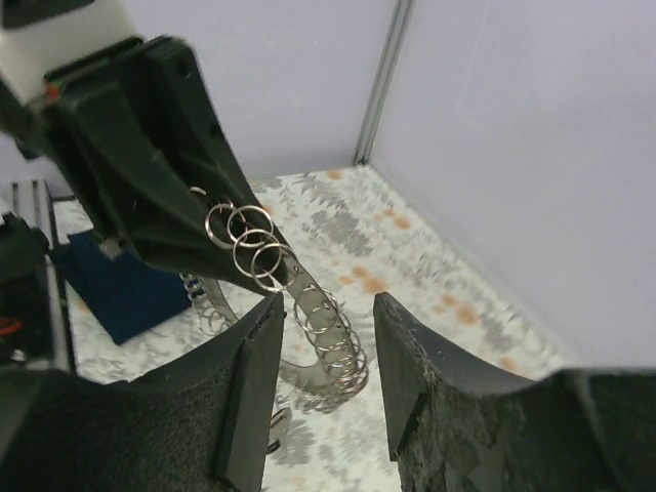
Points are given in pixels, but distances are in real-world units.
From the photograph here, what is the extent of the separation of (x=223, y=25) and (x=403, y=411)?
80.0 cm

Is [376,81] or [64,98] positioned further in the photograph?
[376,81]

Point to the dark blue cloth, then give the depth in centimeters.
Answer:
[118,292], 57.0 centimeters

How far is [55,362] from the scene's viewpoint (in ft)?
1.64

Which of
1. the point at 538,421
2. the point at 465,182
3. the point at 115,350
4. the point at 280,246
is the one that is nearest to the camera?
the point at 538,421

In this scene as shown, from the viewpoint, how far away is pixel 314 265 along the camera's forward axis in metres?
0.73

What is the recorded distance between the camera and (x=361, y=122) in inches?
40.45

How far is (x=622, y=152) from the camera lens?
1.892ft

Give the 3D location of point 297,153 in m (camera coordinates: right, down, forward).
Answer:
(-0.084, -0.241, 0.994)

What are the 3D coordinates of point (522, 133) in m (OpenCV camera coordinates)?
(0.336, -0.206, 0.703)

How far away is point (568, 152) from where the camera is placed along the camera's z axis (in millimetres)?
642

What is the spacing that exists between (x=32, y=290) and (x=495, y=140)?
78.4 cm

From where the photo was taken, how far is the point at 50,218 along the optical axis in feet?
2.23

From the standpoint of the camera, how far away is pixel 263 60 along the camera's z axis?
0.80 m

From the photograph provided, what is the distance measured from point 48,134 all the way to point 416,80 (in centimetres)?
85.1

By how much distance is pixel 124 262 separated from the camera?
0.60 m

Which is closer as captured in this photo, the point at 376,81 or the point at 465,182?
the point at 465,182

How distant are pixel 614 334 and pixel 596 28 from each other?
46.7 cm
